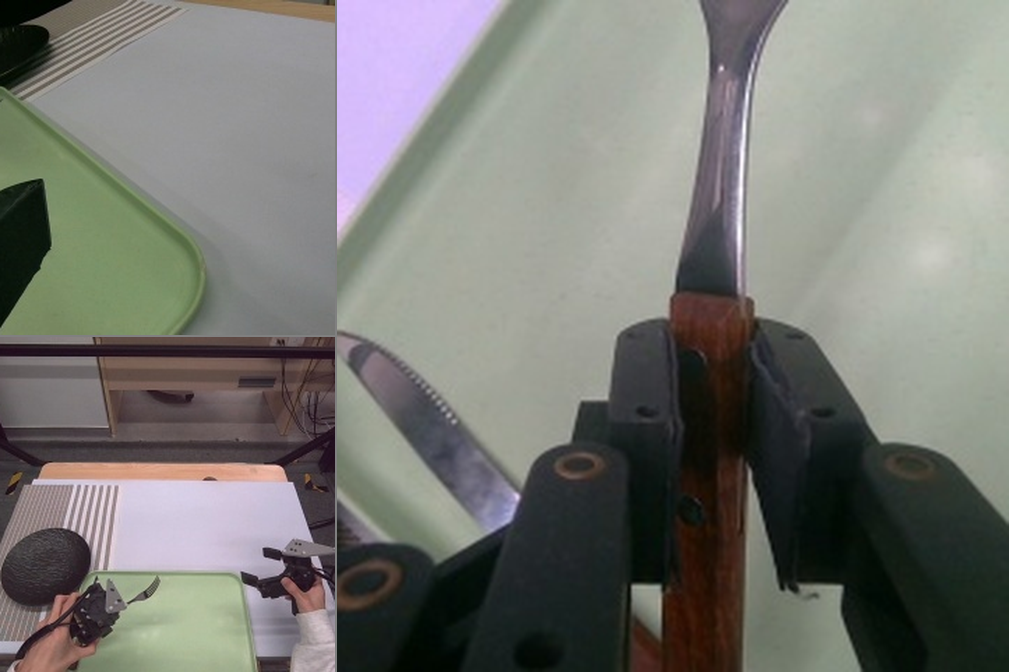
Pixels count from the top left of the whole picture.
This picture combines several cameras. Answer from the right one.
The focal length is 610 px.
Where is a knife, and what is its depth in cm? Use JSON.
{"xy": [421, 423], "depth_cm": 18.3}
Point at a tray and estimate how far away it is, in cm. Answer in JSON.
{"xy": [965, 281], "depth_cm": 16.0}
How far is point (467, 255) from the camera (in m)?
0.189
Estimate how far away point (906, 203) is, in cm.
16.5
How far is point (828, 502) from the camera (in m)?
0.073
